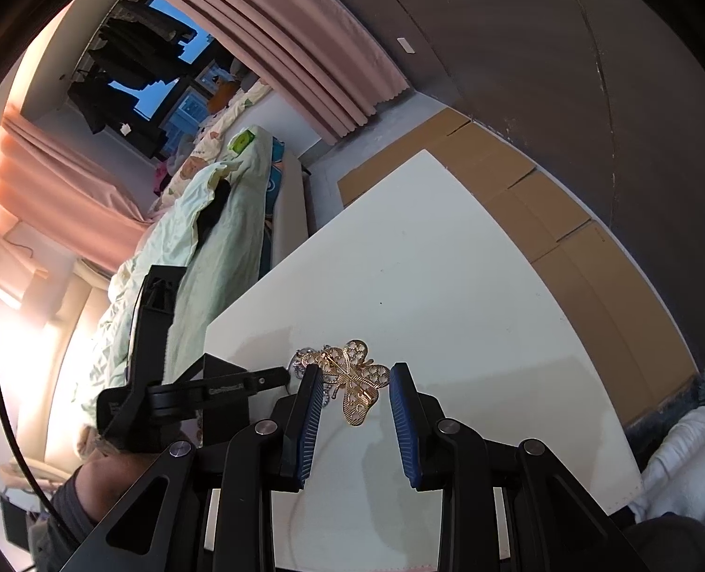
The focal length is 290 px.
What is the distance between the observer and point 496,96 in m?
0.656

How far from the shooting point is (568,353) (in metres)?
0.127

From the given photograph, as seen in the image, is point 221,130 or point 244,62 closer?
point 244,62

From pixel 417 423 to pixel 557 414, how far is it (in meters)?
0.104

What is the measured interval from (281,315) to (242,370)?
0.085 metres

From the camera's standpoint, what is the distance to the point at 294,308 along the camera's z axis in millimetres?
324

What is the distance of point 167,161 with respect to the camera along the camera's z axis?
76.82 inches

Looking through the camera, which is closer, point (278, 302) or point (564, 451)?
point (564, 451)

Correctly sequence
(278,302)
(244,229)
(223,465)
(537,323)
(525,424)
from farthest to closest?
1. (244,229)
2. (278,302)
3. (537,323)
4. (525,424)
5. (223,465)

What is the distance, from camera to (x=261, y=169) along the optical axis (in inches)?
42.53

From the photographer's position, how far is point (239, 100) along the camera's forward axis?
1.399 meters

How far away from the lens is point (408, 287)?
232 millimetres

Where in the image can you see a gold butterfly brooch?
(362,390)

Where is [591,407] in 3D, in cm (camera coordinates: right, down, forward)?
(12.7, 6.2, 10.3)

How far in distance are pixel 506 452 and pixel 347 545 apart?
0.553 feet

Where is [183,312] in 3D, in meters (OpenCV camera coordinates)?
(-0.420, 0.061, 0.628)

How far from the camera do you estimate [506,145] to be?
2.677 feet

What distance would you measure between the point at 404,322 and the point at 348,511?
15.2 cm
